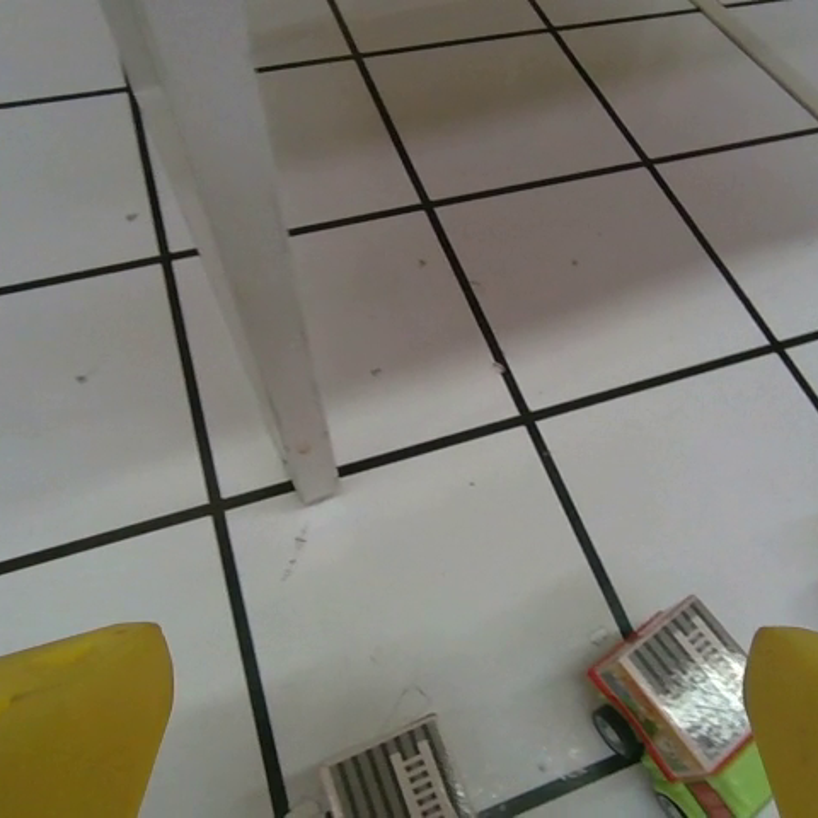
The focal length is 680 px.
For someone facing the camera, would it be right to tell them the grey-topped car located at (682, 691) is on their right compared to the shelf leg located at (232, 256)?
no
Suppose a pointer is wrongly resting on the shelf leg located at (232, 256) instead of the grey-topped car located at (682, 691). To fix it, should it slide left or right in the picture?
right
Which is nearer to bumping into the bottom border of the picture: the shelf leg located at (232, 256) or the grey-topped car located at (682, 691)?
the grey-topped car
